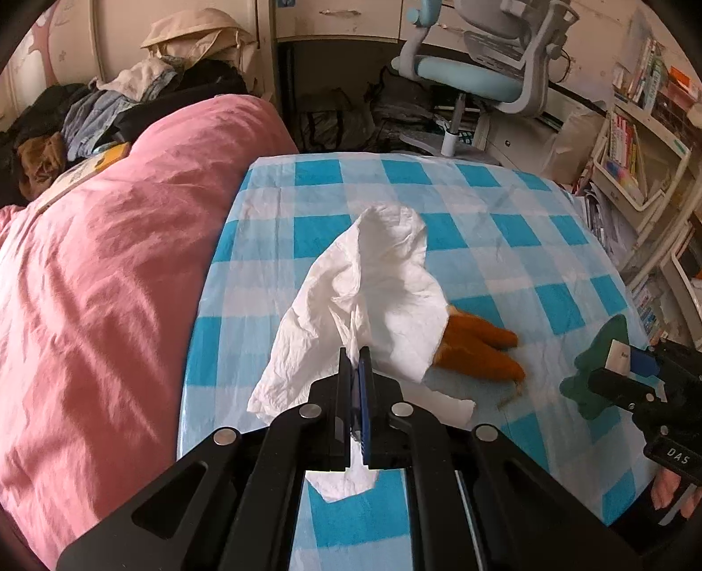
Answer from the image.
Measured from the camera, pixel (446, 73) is 19.8 in away.
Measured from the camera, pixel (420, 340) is 4.6 in away.
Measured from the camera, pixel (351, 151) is 45.4 in away.
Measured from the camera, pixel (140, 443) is 4.5 in away.
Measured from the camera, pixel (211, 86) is 17.1 in away.
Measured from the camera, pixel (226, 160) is 12.0 in away.
